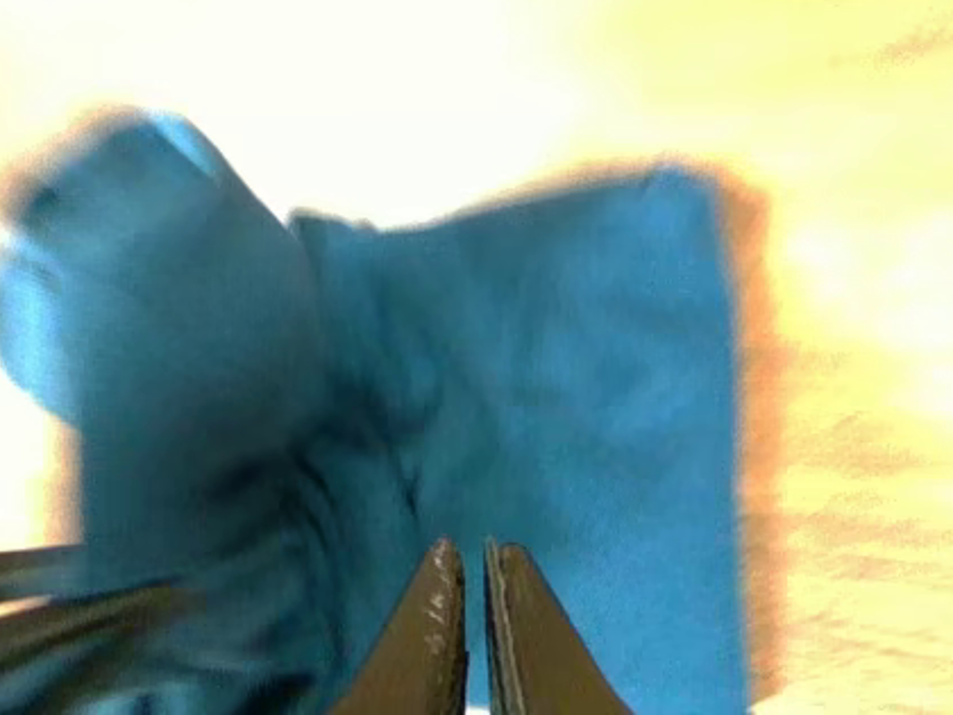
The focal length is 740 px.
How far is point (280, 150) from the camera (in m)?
0.39
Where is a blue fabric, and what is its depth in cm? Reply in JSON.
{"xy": [343, 389], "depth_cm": 30.8}
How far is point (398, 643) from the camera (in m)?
0.07
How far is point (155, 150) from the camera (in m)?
0.20
